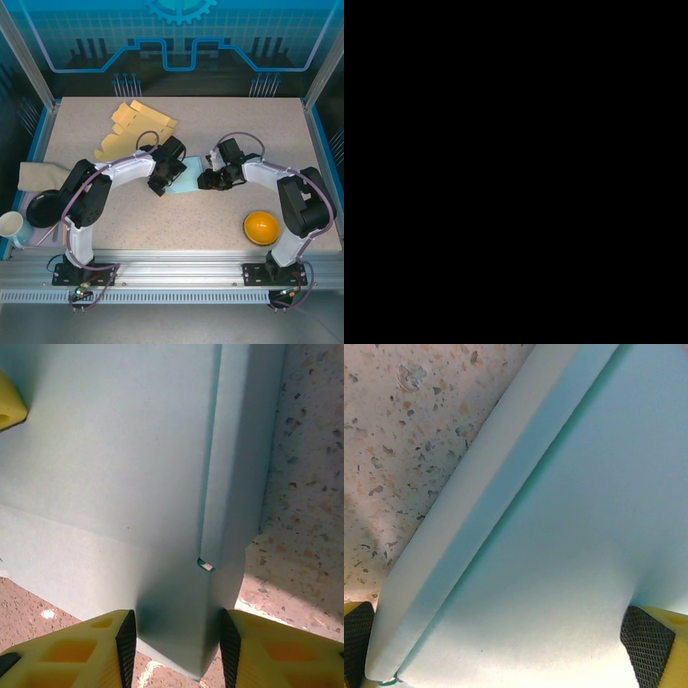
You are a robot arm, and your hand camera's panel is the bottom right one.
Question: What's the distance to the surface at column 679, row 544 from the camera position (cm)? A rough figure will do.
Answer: 11 centimeters

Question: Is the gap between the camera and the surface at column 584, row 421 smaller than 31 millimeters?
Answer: No

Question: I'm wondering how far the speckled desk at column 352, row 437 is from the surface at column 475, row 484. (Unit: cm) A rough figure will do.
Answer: 4 centimeters

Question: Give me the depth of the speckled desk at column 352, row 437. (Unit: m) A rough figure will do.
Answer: 0.08 meters

